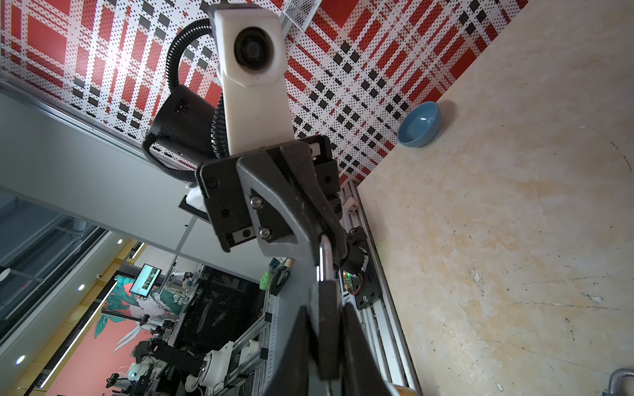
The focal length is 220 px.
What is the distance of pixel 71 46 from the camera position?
536 millimetres

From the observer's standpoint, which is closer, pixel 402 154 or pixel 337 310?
pixel 337 310

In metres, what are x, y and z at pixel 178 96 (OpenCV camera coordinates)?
(-0.122, -0.078, 0.190)

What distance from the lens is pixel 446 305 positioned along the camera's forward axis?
14.10 inches

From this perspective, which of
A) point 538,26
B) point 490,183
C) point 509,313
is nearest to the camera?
point 509,313

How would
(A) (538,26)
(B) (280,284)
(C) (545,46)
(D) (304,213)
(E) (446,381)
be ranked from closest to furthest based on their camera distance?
(D) (304,213) → (E) (446,381) → (C) (545,46) → (A) (538,26) → (B) (280,284)

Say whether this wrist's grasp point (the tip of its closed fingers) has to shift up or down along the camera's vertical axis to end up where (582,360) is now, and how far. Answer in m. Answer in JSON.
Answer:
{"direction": "down", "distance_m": 0.111}

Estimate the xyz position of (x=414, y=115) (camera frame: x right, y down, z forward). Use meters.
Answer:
(0.252, -0.196, 0.599)

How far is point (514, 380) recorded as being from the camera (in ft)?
0.857

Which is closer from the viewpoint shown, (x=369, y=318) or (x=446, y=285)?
(x=446, y=285)

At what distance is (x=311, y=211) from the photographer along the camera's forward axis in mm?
112

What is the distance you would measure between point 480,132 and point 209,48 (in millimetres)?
655

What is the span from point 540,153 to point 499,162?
0.054 m

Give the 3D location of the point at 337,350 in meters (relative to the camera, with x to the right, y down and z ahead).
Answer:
(0.005, 0.046, 0.070)

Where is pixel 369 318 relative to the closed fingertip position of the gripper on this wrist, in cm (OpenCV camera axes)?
(10.4, 19.5, 37.3)

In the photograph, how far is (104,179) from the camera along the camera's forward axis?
2.410 feet

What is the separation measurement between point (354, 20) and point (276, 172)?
0.584 m

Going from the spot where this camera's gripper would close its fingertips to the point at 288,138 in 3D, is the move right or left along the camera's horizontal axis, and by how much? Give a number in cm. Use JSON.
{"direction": "left", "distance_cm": 2.4}

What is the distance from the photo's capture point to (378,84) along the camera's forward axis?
0.635 meters

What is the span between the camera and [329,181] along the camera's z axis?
0.183m

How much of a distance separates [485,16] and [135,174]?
1.107 m

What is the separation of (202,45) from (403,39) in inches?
20.21

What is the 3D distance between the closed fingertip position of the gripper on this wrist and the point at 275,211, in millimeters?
71

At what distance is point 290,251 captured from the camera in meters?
0.124

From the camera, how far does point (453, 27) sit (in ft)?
1.872

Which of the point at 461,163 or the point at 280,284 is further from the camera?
the point at 280,284

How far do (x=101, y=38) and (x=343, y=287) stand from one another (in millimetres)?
820
